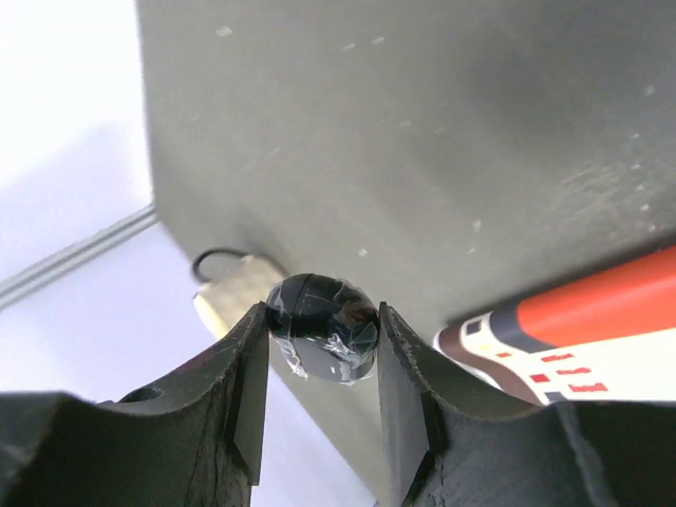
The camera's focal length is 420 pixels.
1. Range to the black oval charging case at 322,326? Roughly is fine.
131 mm
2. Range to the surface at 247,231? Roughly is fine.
475 mm
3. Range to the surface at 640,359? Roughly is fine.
189 mm
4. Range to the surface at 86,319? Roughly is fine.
736 mm
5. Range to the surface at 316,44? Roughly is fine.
235 mm
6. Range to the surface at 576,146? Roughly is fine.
162 mm
